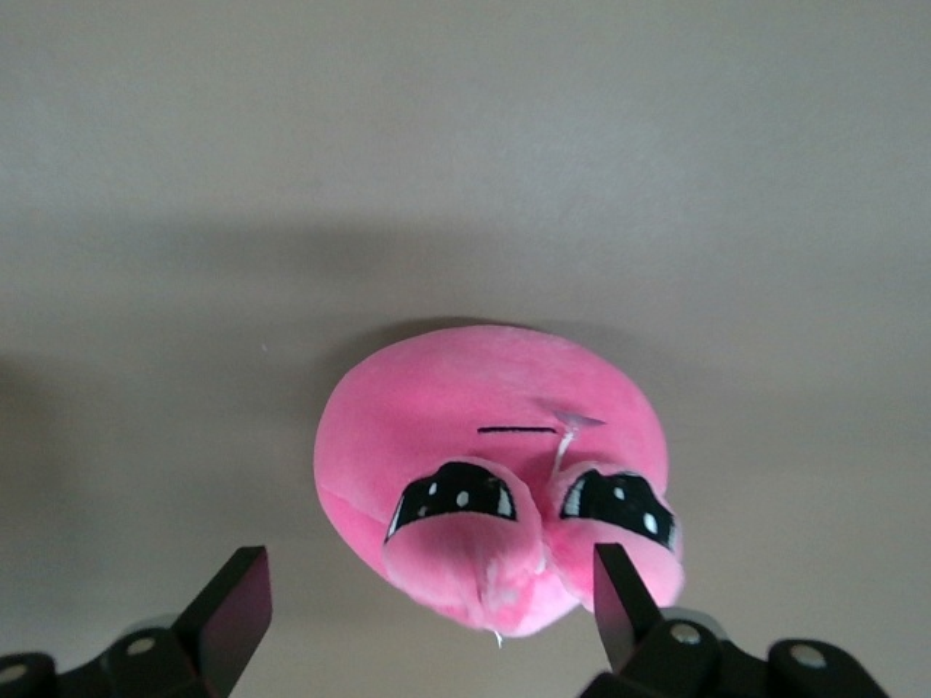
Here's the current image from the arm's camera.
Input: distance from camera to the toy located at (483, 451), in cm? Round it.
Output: Around 23 centimetres.
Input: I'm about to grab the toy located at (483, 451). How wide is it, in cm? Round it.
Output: Around 17 centimetres.
